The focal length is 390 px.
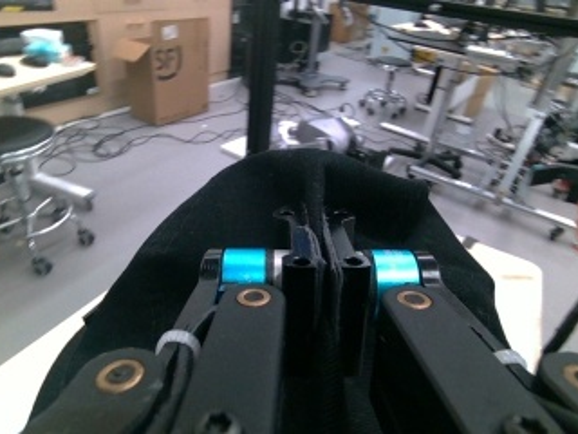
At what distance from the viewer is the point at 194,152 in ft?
7.726

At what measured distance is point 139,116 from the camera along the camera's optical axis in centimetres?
269.6

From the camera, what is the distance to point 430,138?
8.381 feet

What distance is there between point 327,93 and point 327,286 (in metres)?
3.816

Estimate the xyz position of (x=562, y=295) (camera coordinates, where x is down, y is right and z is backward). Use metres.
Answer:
(0.328, 1.138, -1.668)

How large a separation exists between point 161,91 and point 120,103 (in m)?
0.467

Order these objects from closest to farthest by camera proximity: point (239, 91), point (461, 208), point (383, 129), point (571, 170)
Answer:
point (571, 170) < point (461, 208) < point (383, 129) < point (239, 91)

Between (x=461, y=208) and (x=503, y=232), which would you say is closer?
(x=503, y=232)

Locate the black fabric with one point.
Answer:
(324, 194)

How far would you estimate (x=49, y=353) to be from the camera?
48.1 centimetres

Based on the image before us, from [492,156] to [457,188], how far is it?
19.60 inches

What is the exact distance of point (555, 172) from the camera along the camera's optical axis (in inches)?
19.72

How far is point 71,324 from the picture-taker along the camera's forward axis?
1.721ft

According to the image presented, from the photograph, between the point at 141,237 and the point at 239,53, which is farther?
the point at 239,53

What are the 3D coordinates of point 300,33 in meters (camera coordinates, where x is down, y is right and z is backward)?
(-1.785, 0.110, -3.813)

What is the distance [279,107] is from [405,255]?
325.6 centimetres

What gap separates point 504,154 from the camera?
2675mm

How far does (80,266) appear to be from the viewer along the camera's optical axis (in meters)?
1.452
